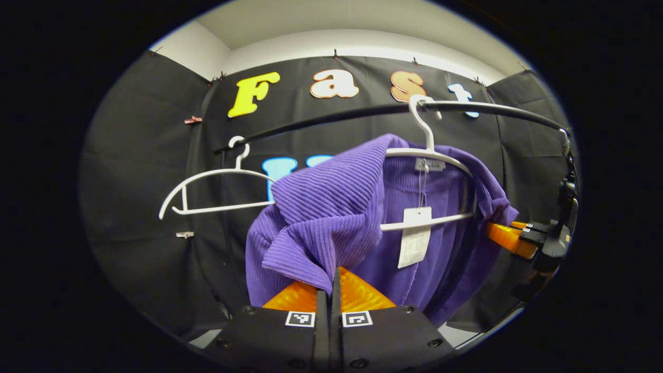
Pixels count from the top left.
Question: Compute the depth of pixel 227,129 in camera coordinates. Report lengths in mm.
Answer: 707 mm.

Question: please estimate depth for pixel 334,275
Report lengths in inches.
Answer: 4.3 in.

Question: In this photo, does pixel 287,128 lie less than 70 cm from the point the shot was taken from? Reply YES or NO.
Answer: YES.

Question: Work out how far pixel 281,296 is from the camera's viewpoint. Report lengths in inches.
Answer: 3.2 in.

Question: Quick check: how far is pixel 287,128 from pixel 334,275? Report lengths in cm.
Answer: 26.0 cm.

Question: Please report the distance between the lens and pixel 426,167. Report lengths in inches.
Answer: 6.6 in.

